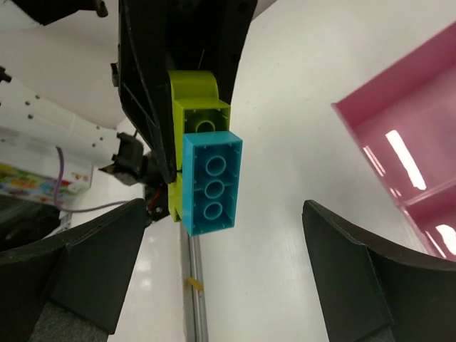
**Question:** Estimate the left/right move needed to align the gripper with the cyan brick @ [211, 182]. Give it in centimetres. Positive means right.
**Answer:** -0.8

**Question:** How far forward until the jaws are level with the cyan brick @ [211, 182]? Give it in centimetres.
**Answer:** 2.0

